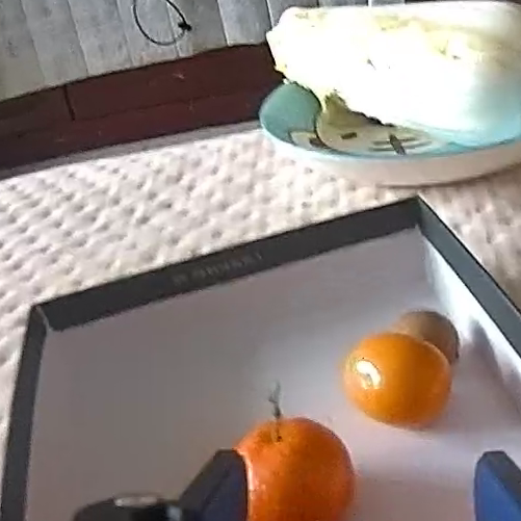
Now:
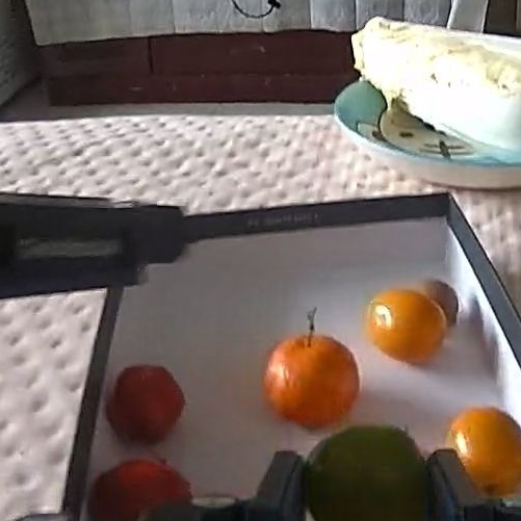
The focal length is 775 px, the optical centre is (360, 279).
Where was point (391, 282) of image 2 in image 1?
[368, 324]
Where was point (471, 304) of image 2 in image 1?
[473, 331]
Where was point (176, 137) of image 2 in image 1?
[87, 187]
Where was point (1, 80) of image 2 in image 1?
out of view
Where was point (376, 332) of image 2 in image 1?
[363, 395]
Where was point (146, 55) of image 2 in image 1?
[63, 104]
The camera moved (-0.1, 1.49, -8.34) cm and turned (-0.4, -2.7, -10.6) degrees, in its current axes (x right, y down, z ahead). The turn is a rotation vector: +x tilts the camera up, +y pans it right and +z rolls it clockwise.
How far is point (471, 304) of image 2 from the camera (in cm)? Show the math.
Same point in image 1: (473, 331)
Lens distortion: small
With the camera's turn undone = (473, 331) rotated by (0.4, 2.7, 10.6) degrees = (499, 349)
Disparity in y = 349 - 304 = 45 px
Pixels from centre = 349 - 279 = 70 px
Depth = (focal length * move down - pixels from centre * move ahead) / disparity = (775 * 1.49 - 70 * (-8.34)) / 45 = (1154.75 - (-583.8)) / 45 = 1738.55 / 45 = 38.6 cm
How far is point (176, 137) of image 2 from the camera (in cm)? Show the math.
Same point in image 1: (87, 187)
Lens distortion: too large to triangulate
Estimated depth ≈ 58.5 cm
